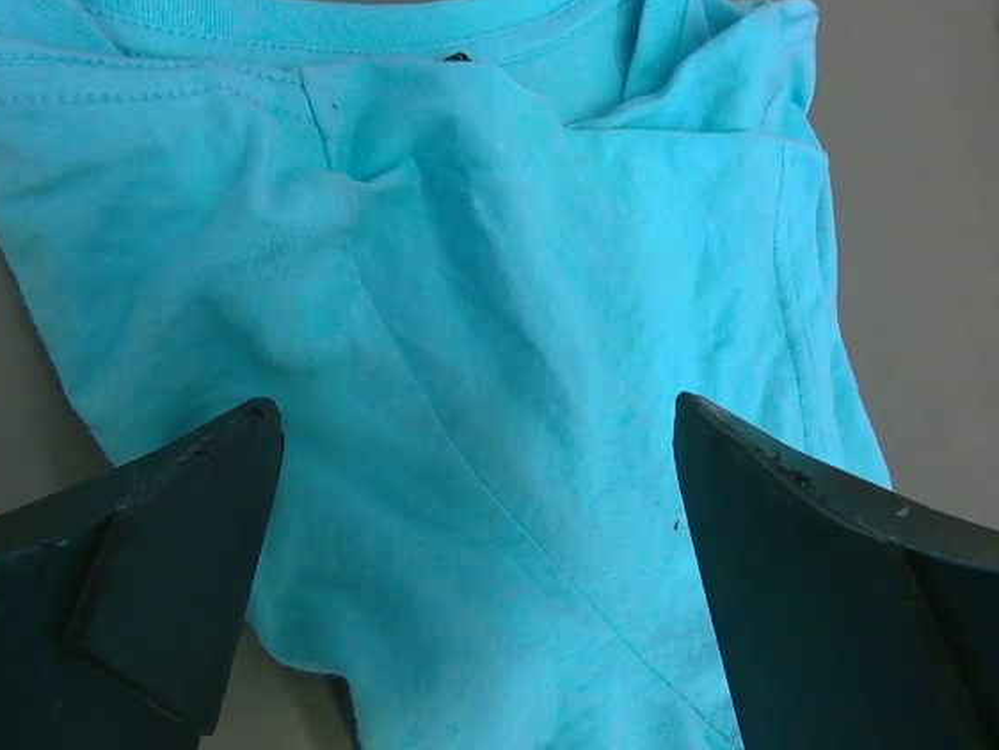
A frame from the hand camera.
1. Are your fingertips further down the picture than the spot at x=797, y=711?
no
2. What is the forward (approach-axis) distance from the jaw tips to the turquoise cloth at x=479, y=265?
3.7cm
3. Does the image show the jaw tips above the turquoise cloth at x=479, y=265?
no
